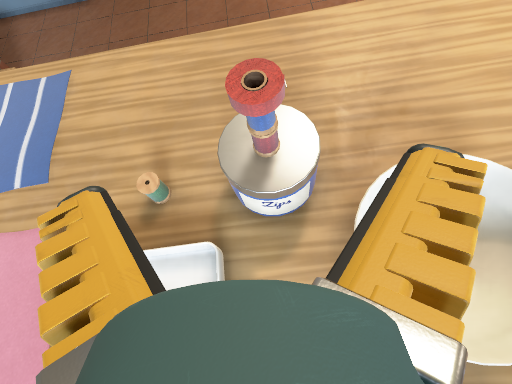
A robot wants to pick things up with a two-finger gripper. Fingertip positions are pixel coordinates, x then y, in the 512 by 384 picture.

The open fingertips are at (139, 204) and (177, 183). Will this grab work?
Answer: Yes

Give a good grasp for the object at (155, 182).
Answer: [[144, 204], [170, 177]]

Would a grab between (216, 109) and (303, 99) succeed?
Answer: Yes

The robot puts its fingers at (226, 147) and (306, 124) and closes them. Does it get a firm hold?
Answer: No

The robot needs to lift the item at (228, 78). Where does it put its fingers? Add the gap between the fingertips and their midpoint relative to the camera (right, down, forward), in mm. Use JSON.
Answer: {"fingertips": [[221, 111], [297, 95]], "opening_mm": 72, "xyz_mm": [3, -82, 269]}

